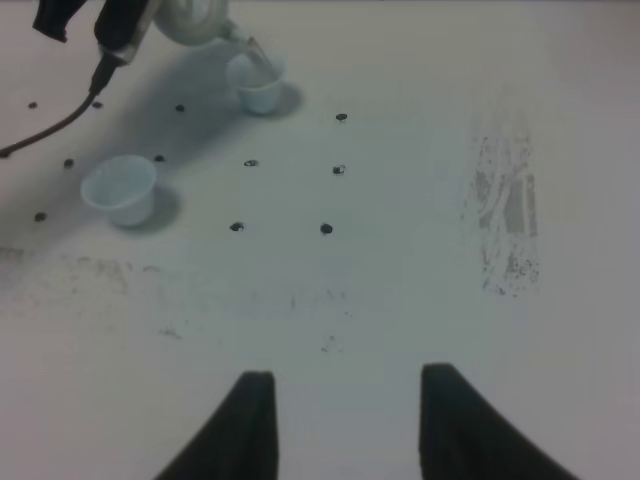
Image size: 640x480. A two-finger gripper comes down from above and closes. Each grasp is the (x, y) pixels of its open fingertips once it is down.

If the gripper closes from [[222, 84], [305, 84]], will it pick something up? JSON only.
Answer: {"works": true}

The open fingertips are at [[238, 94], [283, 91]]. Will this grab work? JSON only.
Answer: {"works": false, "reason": "too_narrow"}

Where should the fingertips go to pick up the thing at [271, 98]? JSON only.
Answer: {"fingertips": [[221, 103], [302, 88]]}

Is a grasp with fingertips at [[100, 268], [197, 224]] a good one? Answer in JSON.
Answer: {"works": false, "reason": "misses"}

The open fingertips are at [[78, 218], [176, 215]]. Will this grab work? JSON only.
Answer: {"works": true}

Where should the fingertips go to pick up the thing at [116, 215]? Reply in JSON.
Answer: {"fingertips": [[82, 226], [176, 186]]}

